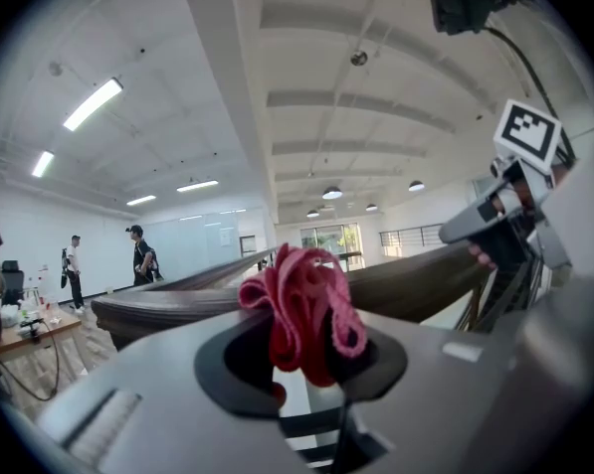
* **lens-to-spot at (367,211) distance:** 683 centimeters.
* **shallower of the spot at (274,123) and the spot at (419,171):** The spot at (274,123).
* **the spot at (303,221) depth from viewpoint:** 684 centimeters.
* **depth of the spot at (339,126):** 307 centimeters.
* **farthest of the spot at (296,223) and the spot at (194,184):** The spot at (296,223).
